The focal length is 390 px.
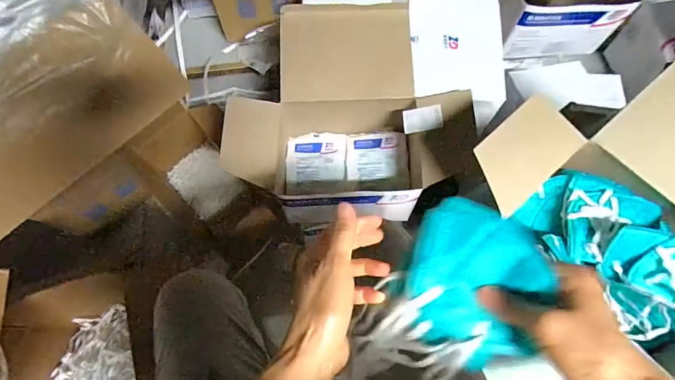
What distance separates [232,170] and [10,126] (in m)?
0.324

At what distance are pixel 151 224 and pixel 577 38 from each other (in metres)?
1.105

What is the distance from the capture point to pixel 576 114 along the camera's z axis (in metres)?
0.715

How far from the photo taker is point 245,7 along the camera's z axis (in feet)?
3.199

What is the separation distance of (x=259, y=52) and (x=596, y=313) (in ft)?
3.133

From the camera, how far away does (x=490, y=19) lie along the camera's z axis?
82.9cm

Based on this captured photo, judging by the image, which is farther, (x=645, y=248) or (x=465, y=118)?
(x=465, y=118)

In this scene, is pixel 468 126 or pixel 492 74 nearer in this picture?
pixel 468 126

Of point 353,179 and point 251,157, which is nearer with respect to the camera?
point 251,157

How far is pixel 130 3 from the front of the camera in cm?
58.9

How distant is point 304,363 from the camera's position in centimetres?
28.1

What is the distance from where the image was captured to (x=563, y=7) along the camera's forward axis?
0.884 m

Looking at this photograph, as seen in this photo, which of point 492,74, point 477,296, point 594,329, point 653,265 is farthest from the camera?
point 492,74

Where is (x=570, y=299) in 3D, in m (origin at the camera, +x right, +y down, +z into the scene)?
(0.171, 0.081, 0.294)

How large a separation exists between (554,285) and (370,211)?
42.1cm

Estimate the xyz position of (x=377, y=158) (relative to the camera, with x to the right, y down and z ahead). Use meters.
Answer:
(0.082, -0.066, 0.829)

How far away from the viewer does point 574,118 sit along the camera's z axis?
2.343ft

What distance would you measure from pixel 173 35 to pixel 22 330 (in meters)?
0.768

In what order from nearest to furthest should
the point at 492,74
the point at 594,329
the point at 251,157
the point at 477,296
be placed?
1. the point at 594,329
2. the point at 477,296
3. the point at 251,157
4. the point at 492,74

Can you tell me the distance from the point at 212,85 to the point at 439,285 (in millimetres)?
898

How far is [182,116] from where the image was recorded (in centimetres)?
94.7

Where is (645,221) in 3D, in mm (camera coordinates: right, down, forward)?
(422, 43, 552)

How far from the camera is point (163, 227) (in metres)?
0.960
